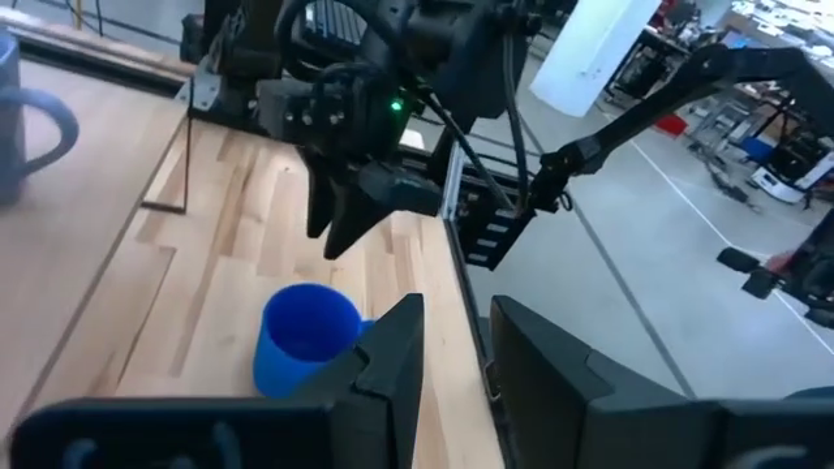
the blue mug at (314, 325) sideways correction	Left by 11.5 centimetres
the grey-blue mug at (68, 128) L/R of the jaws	Left
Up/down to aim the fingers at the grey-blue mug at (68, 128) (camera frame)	Up
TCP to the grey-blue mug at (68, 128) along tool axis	18.2 centimetres
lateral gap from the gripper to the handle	Left by 23.8 centimetres
